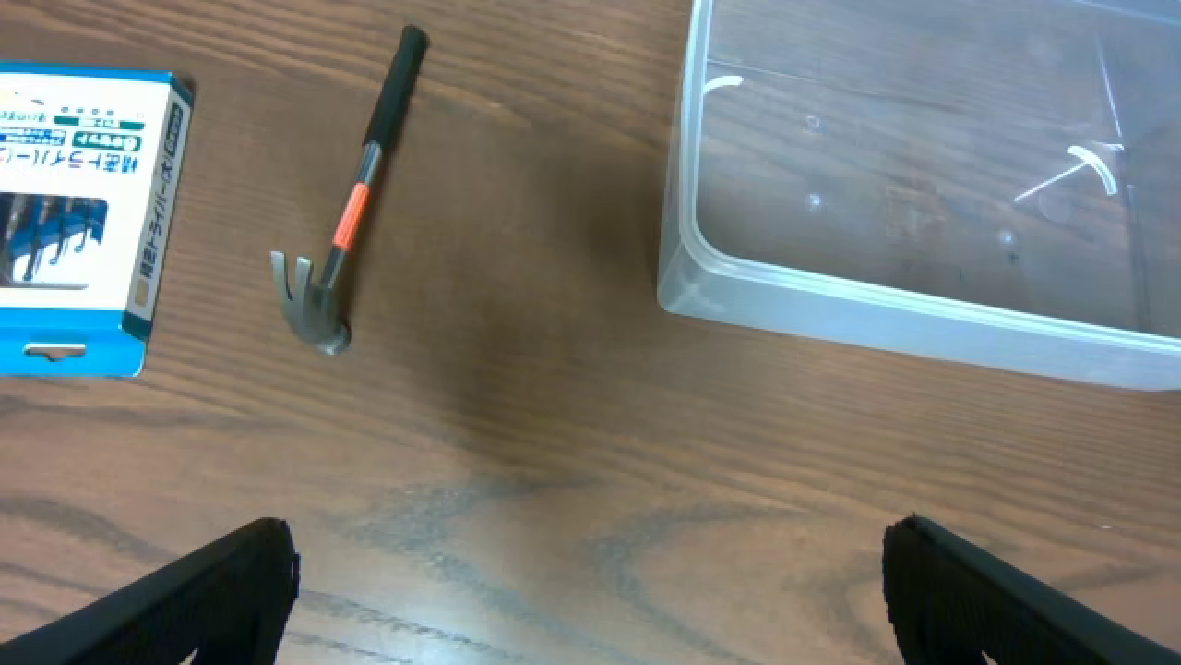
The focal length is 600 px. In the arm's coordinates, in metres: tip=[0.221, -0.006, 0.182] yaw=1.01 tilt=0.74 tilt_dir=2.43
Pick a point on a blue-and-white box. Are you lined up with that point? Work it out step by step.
Blue-and-white box: pixel (93, 119)
Going straight down, the gripper lands at: (534, 515)
Gap right in the image ≈ -0.217 m
Gap up in the image ≈ 0.180 m
Image right, in the arm's axes = (cos(yaw), sin(yaw)) = (cos(1.01), sin(1.01)) = (0.532, 0.847)
Image up, in the arm's axes = (-sin(yaw), cos(yaw)) = (-0.847, 0.532)
Move = gap right · image right + gap up · image up = -0.217 · (0.532, 0.847) + 0.180 · (-0.847, 0.532) = (-0.268, -0.088) m
New position = tip + move = (0.221, -0.006) + (-0.268, -0.088) = (-0.047, -0.094) m
Distance to move = √((-0.268)² + (-0.088)²) = 0.282 m
Lined up (within 0.02 m)? 0.282 ≥ 0.02, so no
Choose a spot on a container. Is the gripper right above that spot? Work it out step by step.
Container: pixel (925, 193)
Going straight down, the gripper lands at: (534, 515)
Gap right in the image ≈ 0.225 m
Gap up in the image ≈ 0.184 m
Image right, in the arm's axes = (cos(yaw), sin(yaw)) = (cos(1.01), sin(1.01)) = (0.532, 0.847)
Image up, in the arm's axes = (-sin(yaw), cos(yaw)) = (-0.847, 0.532)
Move = gap right · image right + gap up · image up = 0.225 · (0.532, 0.847) + 0.184 · (-0.847, 0.532) = (-0.036, 0.288) m
New position = tip + move = (0.221, -0.006) + (-0.036, 0.288) = (0.185, 0.282) m
Distance to move = √((-0.036)² + 0.288²) = 0.290 m
Lined up (within 0.02 m)? 0.290 ≥ 0.02, so no
